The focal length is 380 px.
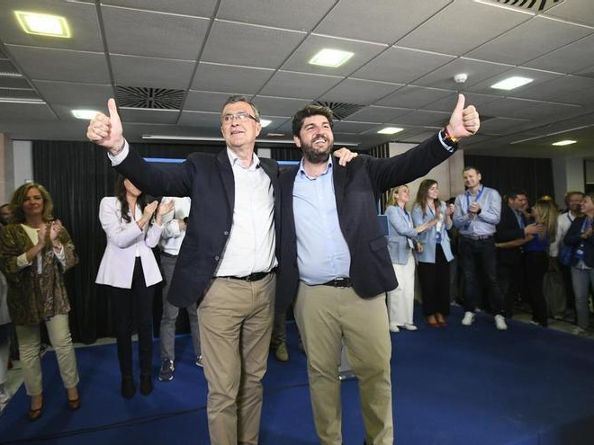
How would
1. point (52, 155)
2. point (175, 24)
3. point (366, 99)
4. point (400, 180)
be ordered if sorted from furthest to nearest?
point (52, 155)
point (366, 99)
point (175, 24)
point (400, 180)

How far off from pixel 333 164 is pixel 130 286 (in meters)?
1.65

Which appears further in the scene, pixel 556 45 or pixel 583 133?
pixel 583 133

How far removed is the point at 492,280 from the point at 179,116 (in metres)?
3.93

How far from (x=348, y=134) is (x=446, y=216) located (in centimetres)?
220

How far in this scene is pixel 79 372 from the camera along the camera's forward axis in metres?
3.15

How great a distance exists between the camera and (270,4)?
90.5 inches

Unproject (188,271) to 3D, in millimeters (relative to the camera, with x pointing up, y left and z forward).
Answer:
(-205, 451, 1564)

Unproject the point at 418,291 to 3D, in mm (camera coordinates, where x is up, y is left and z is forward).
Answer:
(-1027, -1780, 5779)

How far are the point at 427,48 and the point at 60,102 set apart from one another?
3.47m

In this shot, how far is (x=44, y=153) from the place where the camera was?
5.07 metres

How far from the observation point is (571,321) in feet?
15.5

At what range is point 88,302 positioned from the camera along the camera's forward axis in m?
4.76

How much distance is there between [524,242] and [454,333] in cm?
128

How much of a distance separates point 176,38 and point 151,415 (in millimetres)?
2526

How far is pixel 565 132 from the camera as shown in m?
6.43

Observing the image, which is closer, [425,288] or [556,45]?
[556,45]

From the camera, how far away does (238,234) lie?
1.64 metres

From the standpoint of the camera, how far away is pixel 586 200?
4.15 m

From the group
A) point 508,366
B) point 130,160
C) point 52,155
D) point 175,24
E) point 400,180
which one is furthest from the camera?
point 52,155

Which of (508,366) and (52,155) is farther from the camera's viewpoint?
(52,155)

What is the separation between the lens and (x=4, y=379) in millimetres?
2759

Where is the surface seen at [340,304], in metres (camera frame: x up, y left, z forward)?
(-0.37, -0.19, 1.73)
